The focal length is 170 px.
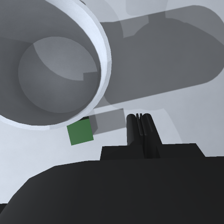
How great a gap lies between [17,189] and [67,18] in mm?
190

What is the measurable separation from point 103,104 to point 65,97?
4.4cm

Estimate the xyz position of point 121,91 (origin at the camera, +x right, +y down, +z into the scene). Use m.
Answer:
(0.012, -0.025, 0.214)

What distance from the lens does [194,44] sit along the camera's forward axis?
0.733 ft

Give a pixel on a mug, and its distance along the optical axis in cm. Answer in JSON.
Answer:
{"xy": [38, 61], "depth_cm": 19.3}

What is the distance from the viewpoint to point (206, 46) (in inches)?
8.91

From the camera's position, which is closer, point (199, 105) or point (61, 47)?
point (61, 47)

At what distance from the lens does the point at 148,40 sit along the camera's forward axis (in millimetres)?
214

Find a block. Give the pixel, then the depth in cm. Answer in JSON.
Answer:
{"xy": [80, 131], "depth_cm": 18.7}

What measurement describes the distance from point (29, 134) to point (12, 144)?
0.80 inches

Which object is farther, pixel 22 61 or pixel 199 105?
pixel 199 105

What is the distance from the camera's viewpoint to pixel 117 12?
0.673 ft

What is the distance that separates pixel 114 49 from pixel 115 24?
0.03 metres

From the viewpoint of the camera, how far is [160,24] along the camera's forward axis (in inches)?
8.44

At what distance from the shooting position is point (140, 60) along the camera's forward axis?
21.4cm

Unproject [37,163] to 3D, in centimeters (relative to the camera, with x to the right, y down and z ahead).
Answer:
(-8.6, 6.0, 20.7)

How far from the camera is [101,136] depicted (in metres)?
0.22

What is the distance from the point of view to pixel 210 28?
0.23 m
